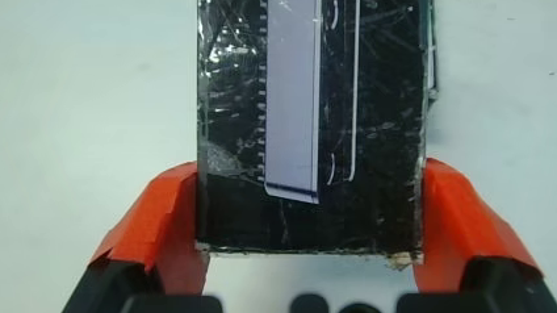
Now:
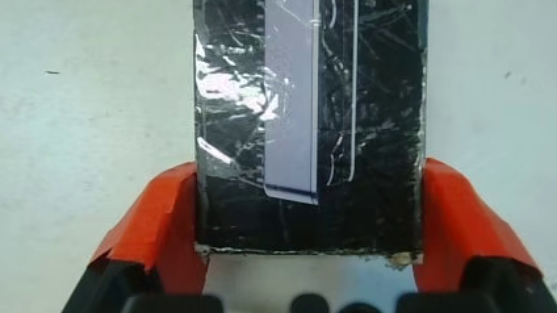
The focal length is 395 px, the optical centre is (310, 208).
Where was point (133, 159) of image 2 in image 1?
hidden
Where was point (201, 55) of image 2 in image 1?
moved
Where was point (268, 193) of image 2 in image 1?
moved
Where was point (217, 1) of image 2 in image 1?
moved
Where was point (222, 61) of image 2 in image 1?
moved
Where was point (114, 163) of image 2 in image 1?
hidden
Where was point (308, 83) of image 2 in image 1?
moved
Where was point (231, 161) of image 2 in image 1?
moved
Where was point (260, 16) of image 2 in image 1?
moved
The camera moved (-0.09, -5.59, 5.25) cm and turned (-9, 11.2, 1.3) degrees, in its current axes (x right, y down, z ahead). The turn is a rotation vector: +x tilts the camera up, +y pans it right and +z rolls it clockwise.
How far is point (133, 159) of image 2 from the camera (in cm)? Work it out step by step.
In image 1: hidden, so can't triangulate
Depth ≈ 14.6 cm
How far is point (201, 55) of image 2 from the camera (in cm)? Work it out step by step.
In image 1: it moved, so can't triangulate
Depth ≈ 10.5 cm
